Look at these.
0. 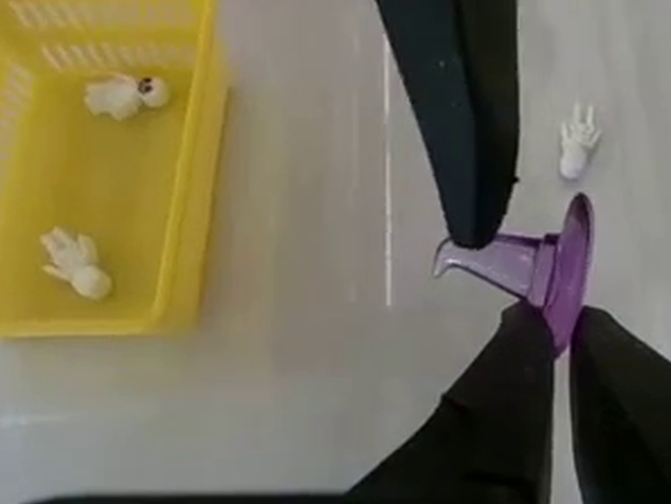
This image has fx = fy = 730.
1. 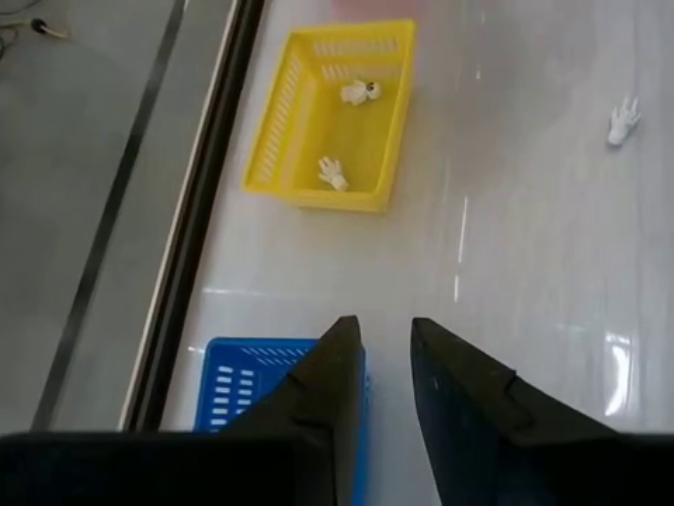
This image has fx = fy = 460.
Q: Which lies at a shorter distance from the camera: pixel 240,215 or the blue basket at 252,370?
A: the blue basket at 252,370
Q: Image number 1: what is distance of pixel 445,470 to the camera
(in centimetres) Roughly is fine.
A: 8 cm
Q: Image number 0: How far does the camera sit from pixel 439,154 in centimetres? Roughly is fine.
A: 9 cm
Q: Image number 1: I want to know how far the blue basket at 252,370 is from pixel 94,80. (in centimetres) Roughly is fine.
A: 217 cm
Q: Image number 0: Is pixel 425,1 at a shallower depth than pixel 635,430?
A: nope
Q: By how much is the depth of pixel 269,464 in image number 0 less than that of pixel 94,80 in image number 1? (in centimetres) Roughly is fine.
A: 175 cm
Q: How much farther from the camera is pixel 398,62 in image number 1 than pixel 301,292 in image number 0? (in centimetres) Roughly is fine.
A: 6 cm
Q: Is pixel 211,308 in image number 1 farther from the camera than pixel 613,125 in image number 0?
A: yep
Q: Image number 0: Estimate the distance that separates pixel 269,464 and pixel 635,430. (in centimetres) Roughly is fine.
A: 24 cm
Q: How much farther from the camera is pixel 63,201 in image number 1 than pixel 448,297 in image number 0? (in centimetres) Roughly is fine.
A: 154 cm
